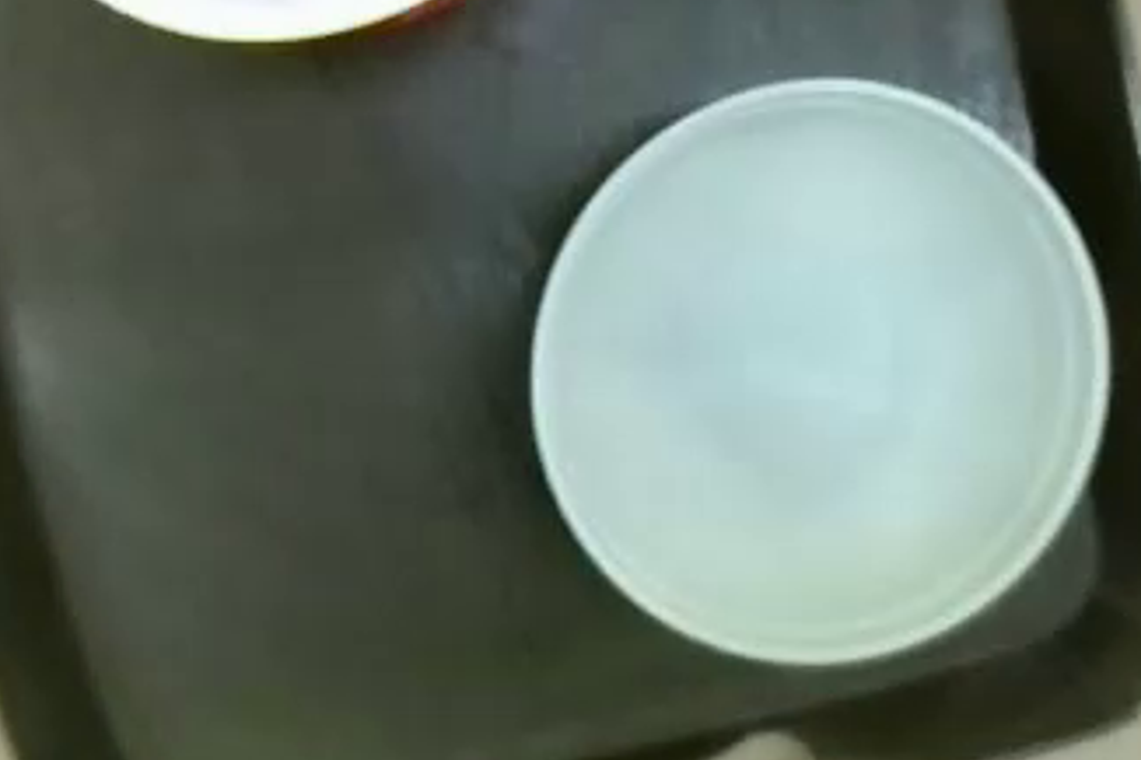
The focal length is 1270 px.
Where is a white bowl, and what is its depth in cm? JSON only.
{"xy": [827, 351], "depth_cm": 27.2}
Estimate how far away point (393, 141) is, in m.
0.270
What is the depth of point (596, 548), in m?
0.230
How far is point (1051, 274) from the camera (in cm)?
24.3
